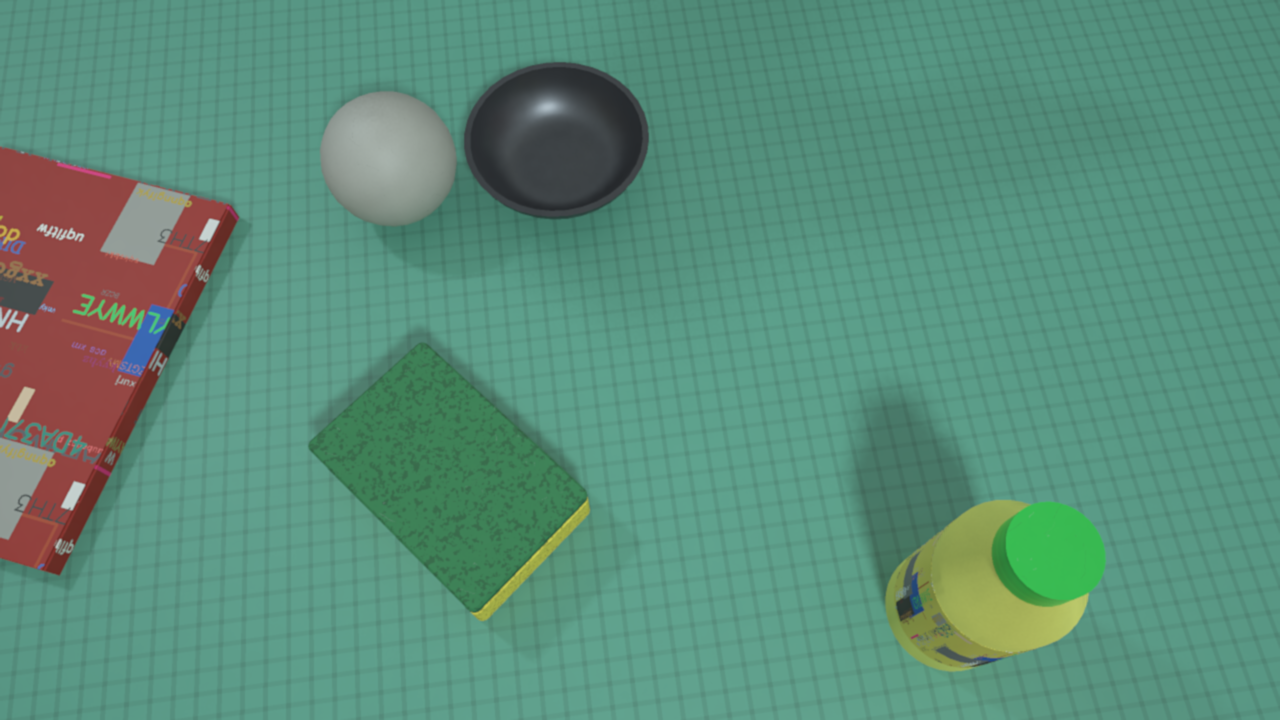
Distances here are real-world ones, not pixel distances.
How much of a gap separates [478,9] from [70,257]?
0.23 meters

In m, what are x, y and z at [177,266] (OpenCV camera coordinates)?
(-0.211, -0.043, 0.450)

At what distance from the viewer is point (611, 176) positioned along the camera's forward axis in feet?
1.56

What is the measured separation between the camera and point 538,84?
48.3cm

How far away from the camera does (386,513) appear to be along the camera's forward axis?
0.39m

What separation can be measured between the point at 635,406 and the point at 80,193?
28.1 centimetres

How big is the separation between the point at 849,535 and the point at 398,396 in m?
0.20

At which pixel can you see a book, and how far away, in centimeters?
(85,332), 43.7 centimeters

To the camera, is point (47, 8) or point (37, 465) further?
point (47, 8)

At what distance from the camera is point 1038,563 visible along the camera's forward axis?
0.30m

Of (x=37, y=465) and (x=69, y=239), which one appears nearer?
(x=37, y=465)

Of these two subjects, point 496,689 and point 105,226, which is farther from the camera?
point 105,226

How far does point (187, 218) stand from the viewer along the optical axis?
0.46 m

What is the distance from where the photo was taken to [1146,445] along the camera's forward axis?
16.98 inches

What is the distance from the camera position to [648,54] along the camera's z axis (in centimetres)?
51.3

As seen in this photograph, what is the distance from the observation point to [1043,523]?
302mm

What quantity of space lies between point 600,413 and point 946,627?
0.558 ft

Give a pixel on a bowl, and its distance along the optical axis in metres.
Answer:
(556,140), 0.487 metres

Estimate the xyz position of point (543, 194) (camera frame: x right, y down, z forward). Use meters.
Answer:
(-0.047, -0.080, 0.475)
